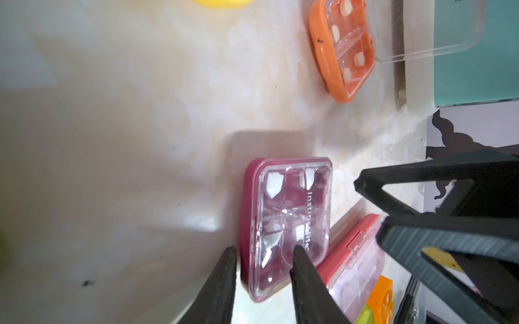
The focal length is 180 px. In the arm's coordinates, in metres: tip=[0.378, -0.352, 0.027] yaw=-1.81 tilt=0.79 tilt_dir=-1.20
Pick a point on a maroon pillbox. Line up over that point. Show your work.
Maroon pillbox: at (283, 219)
Where the gripper would land: (259, 259)
Offset right in the picture ~ 0.019 m
Offset up in the picture ~ 0.016 m
Picture right, in the arm's axes = (cos(yaw), sin(yaw)) = (cos(-1.81), sin(-1.81)) = (-0.237, -0.972)
Picture up, in the arm's axes = (-sin(yaw), cos(yaw)) = (0.972, -0.237)
Move = offset right * picture right + offset up * picture up = 0.019 * (-0.237, -0.972) + 0.016 * (0.972, -0.237) = (0.011, -0.022) m
Goal = tip + move = (0.378, -0.352) + (0.011, -0.022) = (0.389, -0.374) m
Distance to move = sqrt(0.011**2 + (-0.022)**2) = 0.025 m
Lined up already (within 0.02 m)? 0.025 >= 0.02, so no
